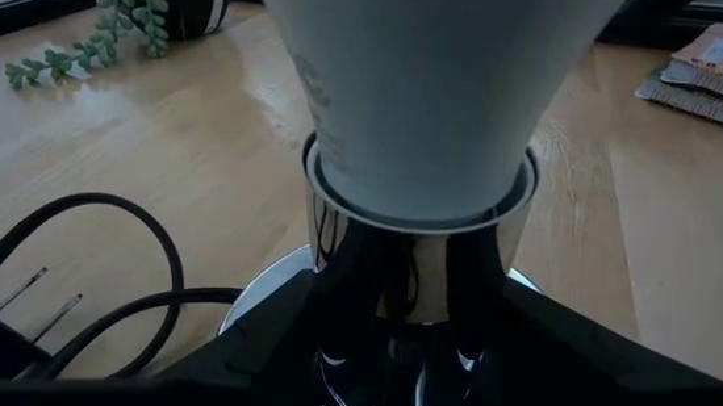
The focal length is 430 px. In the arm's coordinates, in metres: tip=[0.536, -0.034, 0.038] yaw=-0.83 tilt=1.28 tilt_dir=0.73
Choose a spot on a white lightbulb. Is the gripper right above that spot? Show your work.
White lightbulb: pixel (437, 54)
Spot straight below the gripper: (385, 373)
Gap right in the picture ≈ -0.004 m
Gap up in the picture ≈ -0.029 m (measured in the arm's xy plane; from this camera angle, the point appears above the landing spot)
Picture right, in the arm's axes = (cos(yaw), sin(yaw)) = (cos(-0.83), sin(-0.83)) = (0.675, -0.738)
Picture up, in the arm's axes = (-sin(yaw), cos(yaw)) = (0.738, 0.675)
Move = gap right * picture right + gap up * picture up = -0.004 * (0.675, -0.738) + (-0.029) * (0.738, 0.675) = (-0.024, -0.017) m
Target = tip + move = (0.536, -0.034) + (-0.024, -0.017) = (0.512, -0.051) m
Length of the move = sqrt((-0.024)^2 + (-0.017)^2) = 0.029 m
Lined up (within 0.02 m)? 0.029 >= 0.02, so no
